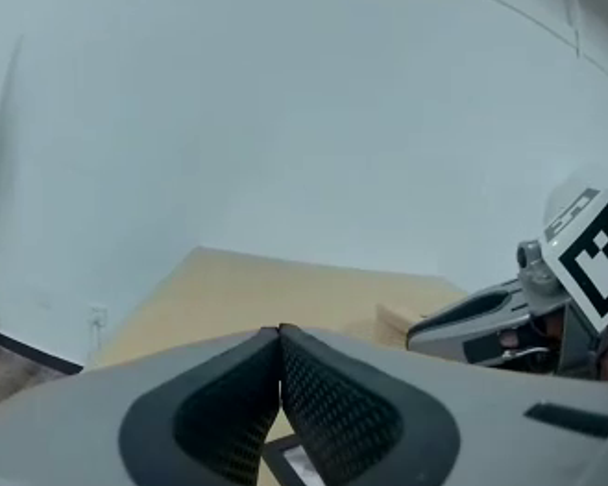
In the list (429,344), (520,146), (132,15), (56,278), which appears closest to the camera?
(429,344)

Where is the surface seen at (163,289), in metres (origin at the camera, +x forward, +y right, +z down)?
(0.594, -0.315, 0.115)

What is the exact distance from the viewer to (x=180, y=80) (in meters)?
0.821

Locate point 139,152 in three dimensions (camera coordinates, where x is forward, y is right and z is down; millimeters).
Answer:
(859, -591, -312)

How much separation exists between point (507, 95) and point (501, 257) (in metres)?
0.747

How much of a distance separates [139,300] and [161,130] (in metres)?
0.662

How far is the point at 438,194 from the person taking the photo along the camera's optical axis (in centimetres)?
108.1

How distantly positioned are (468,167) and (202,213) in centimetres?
108.7

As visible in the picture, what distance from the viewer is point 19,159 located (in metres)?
0.766

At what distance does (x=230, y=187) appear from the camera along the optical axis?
0.943 metres

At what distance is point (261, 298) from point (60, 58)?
1.206 meters

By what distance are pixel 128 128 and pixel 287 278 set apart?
776 mm

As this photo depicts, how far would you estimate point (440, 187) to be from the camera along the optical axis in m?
1.075

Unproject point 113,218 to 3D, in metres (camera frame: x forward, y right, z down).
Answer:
(0.899, -0.707, -0.068)

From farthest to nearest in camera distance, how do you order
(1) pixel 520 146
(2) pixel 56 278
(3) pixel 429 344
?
1. (1) pixel 520 146
2. (2) pixel 56 278
3. (3) pixel 429 344

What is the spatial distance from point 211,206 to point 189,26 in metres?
0.689

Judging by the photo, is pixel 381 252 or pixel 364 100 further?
pixel 381 252

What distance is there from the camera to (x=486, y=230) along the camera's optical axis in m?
1.159

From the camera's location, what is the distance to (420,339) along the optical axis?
232 mm

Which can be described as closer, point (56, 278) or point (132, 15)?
point (132, 15)

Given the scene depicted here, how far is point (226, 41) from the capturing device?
0.813 m

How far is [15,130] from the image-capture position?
2.397 feet

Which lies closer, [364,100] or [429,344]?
[429,344]
